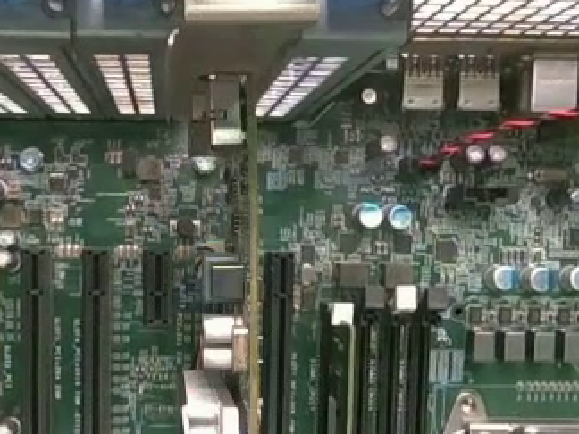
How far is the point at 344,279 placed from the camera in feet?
0.797

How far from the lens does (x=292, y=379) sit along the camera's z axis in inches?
9.59

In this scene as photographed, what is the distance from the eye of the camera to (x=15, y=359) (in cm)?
22.8

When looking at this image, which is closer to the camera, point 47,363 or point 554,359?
point 47,363

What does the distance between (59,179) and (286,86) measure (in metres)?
0.093

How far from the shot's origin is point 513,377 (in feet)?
0.844

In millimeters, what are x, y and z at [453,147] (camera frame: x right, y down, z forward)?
(49, -21, 226)

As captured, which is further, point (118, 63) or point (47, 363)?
point (47, 363)

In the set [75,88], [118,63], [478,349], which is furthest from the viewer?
[478,349]

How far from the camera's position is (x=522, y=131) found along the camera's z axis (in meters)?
0.259

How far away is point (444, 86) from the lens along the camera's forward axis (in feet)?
0.800

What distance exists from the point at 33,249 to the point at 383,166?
0.122m

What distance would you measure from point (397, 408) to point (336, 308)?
0.048 meters

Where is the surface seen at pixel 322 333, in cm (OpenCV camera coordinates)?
(1.1, 4.0, 24.3)

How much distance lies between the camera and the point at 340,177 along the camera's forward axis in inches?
9.76

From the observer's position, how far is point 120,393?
234 mm

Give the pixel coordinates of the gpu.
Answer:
(218,415)

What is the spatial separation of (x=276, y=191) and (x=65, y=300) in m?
0.081
